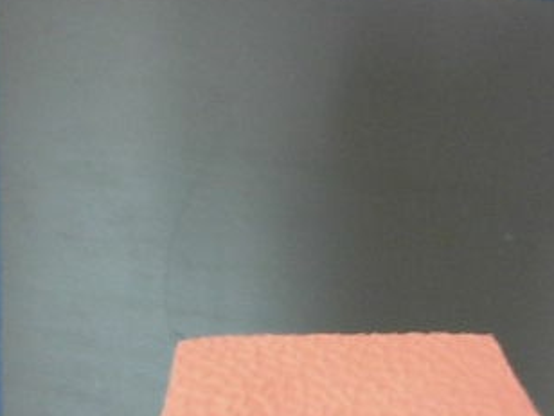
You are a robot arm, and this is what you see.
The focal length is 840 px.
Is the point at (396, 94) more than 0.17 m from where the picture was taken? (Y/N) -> Y
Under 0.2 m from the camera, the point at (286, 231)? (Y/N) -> N
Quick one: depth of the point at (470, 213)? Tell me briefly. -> Roughly 0.289 m from the viewpoint.
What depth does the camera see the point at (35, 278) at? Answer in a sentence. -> I'd say 0.305 m.
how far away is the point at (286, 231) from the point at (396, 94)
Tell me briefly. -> Looks like 0.060 m.
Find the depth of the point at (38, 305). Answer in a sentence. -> The depth is 0.307 m.
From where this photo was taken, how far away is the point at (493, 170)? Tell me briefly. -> 0.285 m.
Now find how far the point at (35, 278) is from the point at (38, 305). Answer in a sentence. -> It's about 0.010 m.
